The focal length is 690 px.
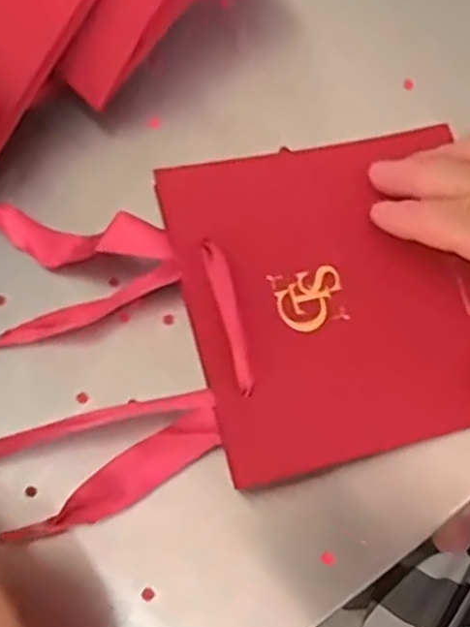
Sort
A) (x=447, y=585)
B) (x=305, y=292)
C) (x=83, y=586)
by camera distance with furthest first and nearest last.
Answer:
(x=447, y=585), (x=83, y=586), (x=305, y=292)

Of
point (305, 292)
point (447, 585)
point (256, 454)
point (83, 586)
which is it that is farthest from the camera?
point (447, 585)

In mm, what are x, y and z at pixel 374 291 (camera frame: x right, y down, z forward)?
(62, -9, 301)

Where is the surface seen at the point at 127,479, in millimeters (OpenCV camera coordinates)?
(-44, 69, 282)

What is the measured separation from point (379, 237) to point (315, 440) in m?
0.10

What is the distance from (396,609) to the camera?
447mm

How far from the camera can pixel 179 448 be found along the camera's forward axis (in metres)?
0.28

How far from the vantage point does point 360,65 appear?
0.46 meters

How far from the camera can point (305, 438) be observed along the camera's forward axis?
0.893 feet

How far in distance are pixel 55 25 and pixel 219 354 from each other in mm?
167

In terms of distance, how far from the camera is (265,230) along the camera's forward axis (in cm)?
30.6

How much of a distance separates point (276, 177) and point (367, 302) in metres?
0.07

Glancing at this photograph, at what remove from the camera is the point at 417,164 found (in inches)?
11.94

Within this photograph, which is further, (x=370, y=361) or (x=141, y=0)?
(x=141, y=0)

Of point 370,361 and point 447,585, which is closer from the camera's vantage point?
point 370,361

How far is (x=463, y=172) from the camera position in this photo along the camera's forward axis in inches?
11.45

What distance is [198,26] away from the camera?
1.277 feet

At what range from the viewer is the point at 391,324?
0.970ft

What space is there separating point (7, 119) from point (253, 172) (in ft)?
0.37

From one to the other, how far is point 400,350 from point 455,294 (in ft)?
0.12

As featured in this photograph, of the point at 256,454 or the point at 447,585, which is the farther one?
the point at 447,585

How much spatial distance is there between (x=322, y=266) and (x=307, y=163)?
0.162 feet

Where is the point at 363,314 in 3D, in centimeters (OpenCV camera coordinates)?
(5.6, 0.1, 29.7)
